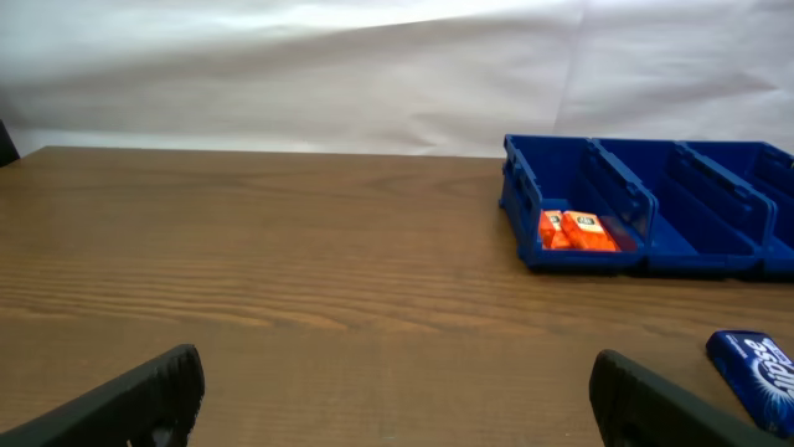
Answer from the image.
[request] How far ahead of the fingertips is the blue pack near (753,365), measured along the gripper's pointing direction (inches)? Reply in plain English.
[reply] The remaining forward travel before the fingers are even with the blue pack near (753,365) is 5.5 in.
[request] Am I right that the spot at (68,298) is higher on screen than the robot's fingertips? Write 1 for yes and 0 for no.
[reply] 1.
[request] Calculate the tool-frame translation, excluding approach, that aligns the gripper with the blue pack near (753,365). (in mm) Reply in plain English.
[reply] In the gripper's frame, pointing the fingers straight at the blue pack near (753,365) calls for a shift of 234 mm to the right and 127 mm down.
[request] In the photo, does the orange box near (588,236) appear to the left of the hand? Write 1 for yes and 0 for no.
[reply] 0
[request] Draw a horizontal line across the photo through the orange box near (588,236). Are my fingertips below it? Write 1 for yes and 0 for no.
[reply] 1.
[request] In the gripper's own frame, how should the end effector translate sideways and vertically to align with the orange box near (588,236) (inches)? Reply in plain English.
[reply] Aligning the claw with the orange box near (588,236) in the gripper frame takes 6.7 in to the right and 4.1 in down.
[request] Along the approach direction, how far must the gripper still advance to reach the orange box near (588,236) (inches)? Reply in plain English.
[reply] Along the tool axis, the orange box near (588,236) sits beyond the tool tip by 10.7 in.
